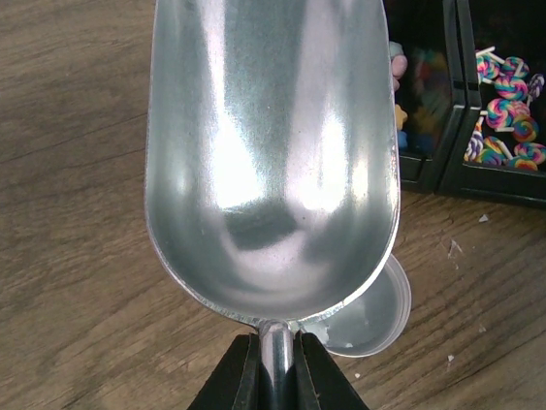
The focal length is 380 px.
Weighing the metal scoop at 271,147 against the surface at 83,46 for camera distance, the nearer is the metal scoop at 271,147.
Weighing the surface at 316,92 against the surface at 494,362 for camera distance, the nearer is the surface at 316,92.
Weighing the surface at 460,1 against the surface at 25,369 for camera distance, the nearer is the surface at 25,369.
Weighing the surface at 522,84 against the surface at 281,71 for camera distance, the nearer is the surface at 281,71.
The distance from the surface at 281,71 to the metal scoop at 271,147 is 2.5 cm.
